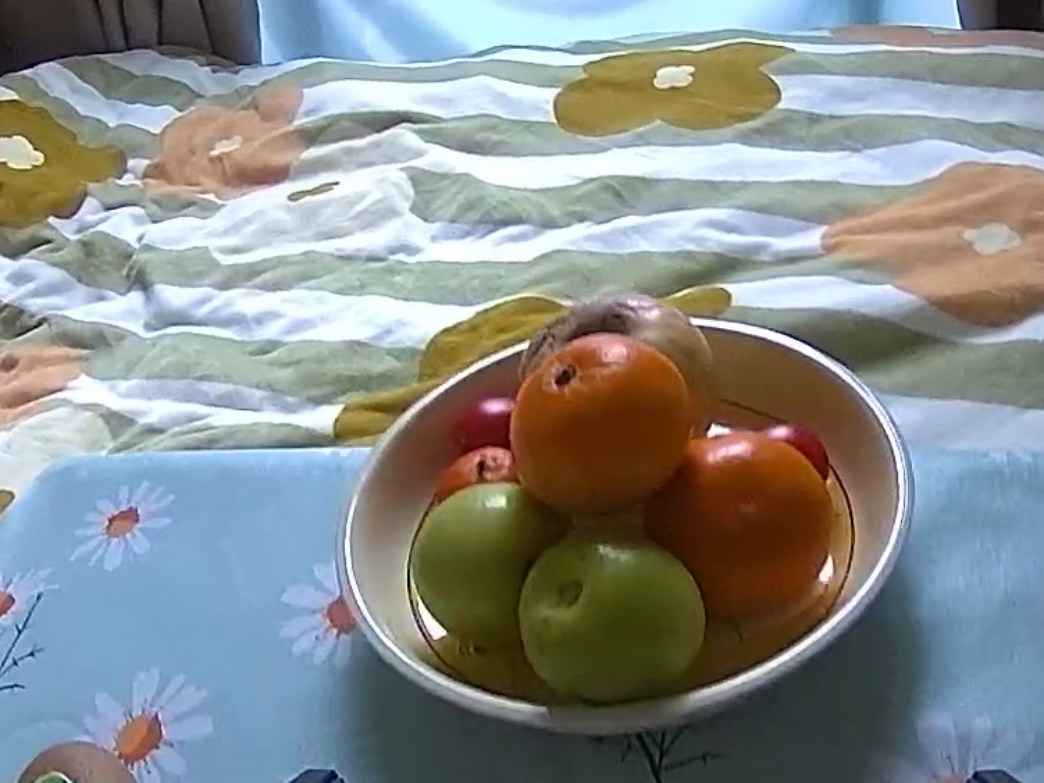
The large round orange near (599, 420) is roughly 0.053 meters across.
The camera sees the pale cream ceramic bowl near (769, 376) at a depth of 0.403 meters.
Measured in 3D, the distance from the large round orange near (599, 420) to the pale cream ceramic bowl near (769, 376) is 0.124 meters.
